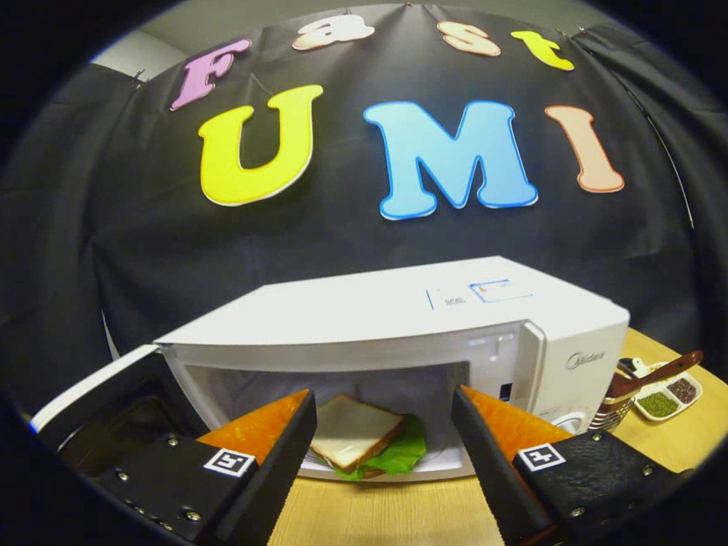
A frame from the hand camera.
Range to pixel (x=343, y=137), in millimeters? Reply in plain English.
=> The camera is 479 mm from pixel (x=343, y=137).
Tell me how far into the scene pixel (x=607, y=357) sits, measured from the camera. I need it in millimeters. Reply in plain English.
=> 118 mm from the camera.
Next: depth of pixel (x=353, y=163) minus depth of pixel (x=563, y=354). I need it in millimeters. Reply in plain English.
=> Looks like 362 mm.
what's the real distance pixel (x=343, y=137) to pixel (x=192, y=196)
I need it in millimeters. Reply in plain English.
=> It's about 366 mm.
what's the real distance pixel (x=607, y=357) to pixel (x=353, y=163)
I need it in millimeters. Reply in plain English.
=> My estimate is 512 mm.
What's the camera depth reading for pixel (x=273, y=270), in millimeters? Reply in plain English.
=> Approximately 512 mm.
